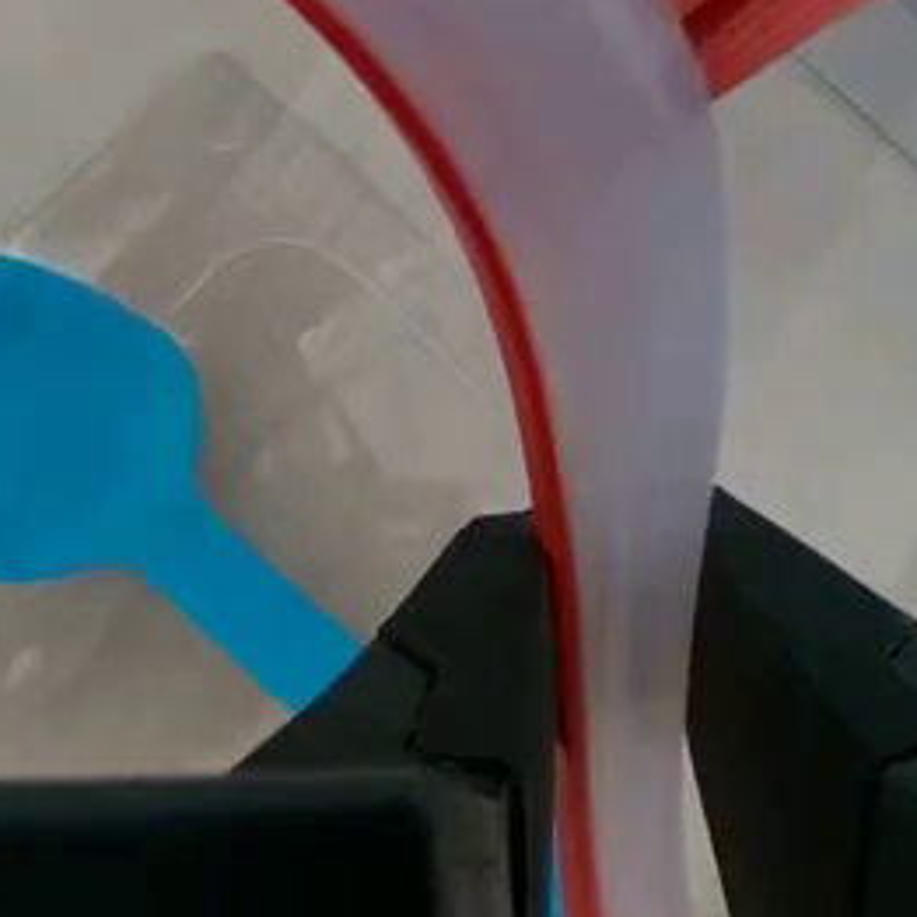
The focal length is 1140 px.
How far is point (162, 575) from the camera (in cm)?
16.3
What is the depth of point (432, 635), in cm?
7.5
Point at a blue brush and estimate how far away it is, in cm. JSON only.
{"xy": [47, 449], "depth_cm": 15.1}
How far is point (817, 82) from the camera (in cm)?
21.5
